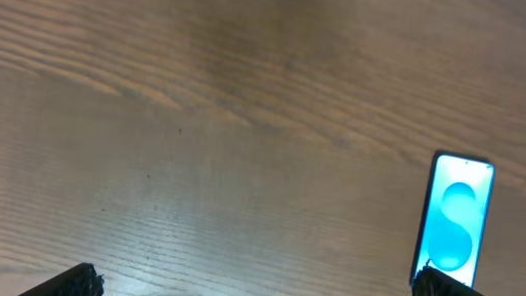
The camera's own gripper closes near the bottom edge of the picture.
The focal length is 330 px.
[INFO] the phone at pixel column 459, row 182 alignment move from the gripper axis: right by 228 millimeters, then down by 109 millimeters
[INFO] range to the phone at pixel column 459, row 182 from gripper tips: 361 millimeters
